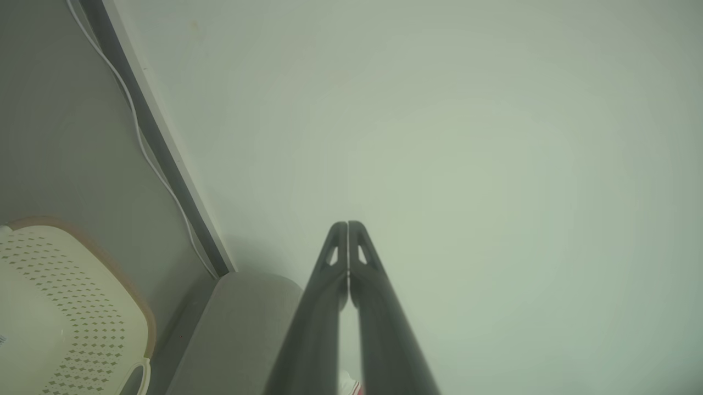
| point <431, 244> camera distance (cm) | 80.2 |
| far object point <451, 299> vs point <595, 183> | point <451, 299> |
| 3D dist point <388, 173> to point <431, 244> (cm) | 27.7 |
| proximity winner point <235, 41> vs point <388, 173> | point <235, 41> |
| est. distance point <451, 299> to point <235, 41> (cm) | 97.3 |
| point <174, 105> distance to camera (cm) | 59.4 |
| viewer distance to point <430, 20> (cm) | 49.4 |
